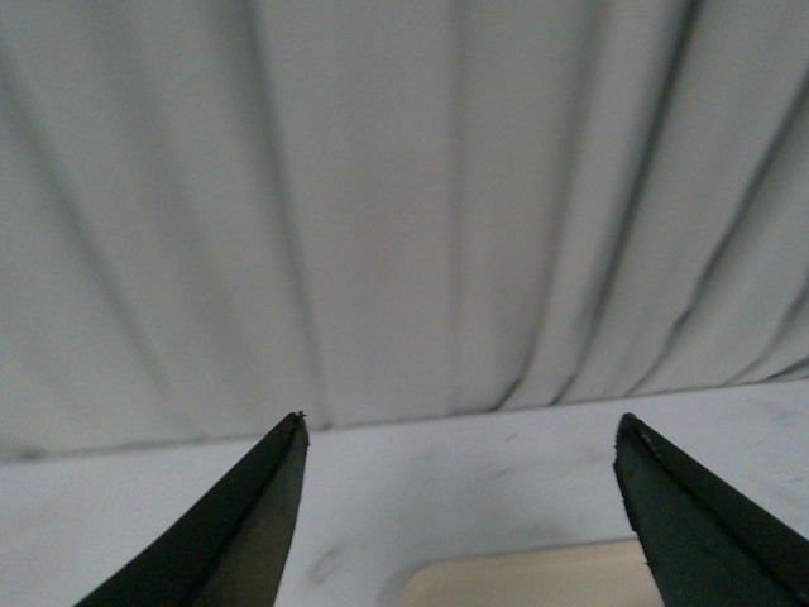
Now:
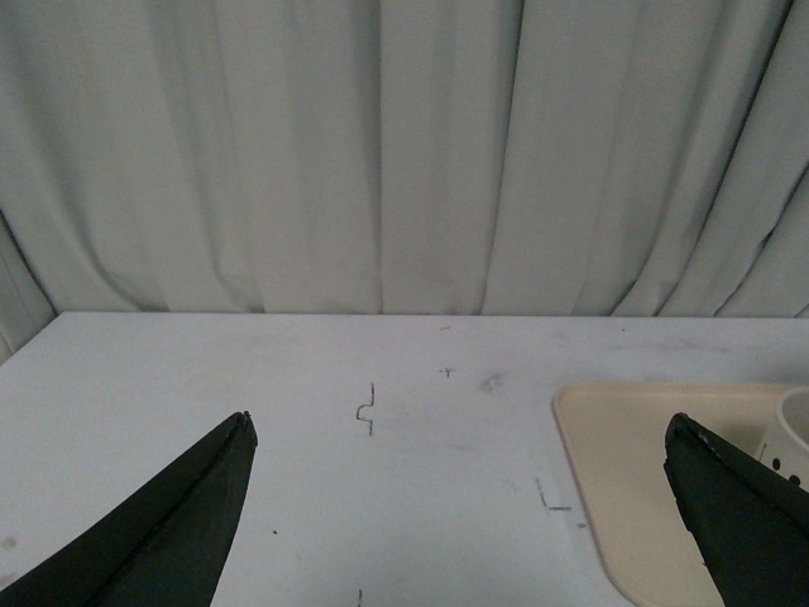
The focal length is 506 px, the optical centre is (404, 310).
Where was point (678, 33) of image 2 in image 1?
[525, 86]
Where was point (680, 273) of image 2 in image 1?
[577, 363]
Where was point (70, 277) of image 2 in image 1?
out of view
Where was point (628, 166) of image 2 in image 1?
[486, 260]
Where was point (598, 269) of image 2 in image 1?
[471, 373]
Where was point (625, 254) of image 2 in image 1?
[502, 353]
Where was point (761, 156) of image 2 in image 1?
[664, 236]
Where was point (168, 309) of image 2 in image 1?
out of view
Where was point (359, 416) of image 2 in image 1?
out of view
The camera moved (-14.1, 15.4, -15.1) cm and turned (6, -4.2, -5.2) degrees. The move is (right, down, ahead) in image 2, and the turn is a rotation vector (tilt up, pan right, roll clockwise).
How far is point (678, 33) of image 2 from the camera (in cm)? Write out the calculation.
Match in image 1: (525, 86)
Lens distortion: small
With the camera's turn undone = (525, 86) rotated by (-6, 4.2, 5.2) degrees = (577, 156)
Parallax in y = 156 - 33 = 123 px
Pixels from centre = 156 - 310 = -154 px
Depth = (focal length · move down - pixels from centre · move ahead) / parallax = (506 · 15.4 - (-154) · (-15.1)) / 123 = (7792.4 - 2325.4) / 123 = 5467 / 123 = 44.4 cm
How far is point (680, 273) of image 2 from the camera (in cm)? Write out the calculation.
Match in image 1: (577, 363)
Lens distortion: small
With the camera's turn undone = (577, 363) rotated by (-6, 4.2, 5.2) degrees = (615, 438)
Parallax in y = 438 - 273 = 165 px
Pixels from centre = 438 - 310 = 128 px
Depth = (focal length · move down - pixels from centre · move ahead) / parallax = (506 · 15.4 - 128 · (-15.1)) / 165 = (7792.4 - (-1932.8)) / 165 = 9725.2 / 165 = 58.9 cm
